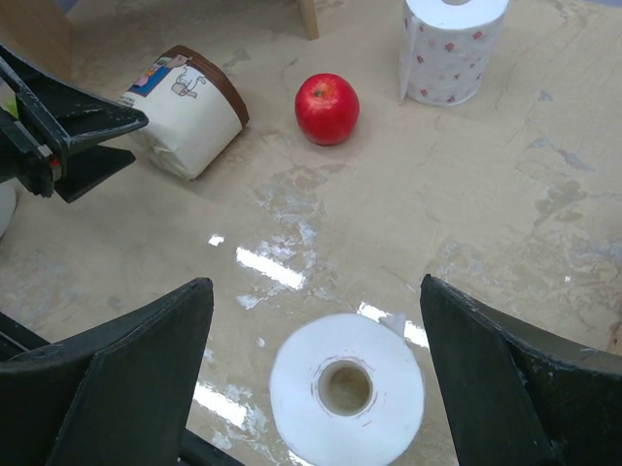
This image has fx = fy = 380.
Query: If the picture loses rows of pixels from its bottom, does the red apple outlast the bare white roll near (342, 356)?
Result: yes
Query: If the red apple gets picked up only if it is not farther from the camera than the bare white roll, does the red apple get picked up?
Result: no
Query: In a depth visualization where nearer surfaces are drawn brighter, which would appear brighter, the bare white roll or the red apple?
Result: the bare white roll
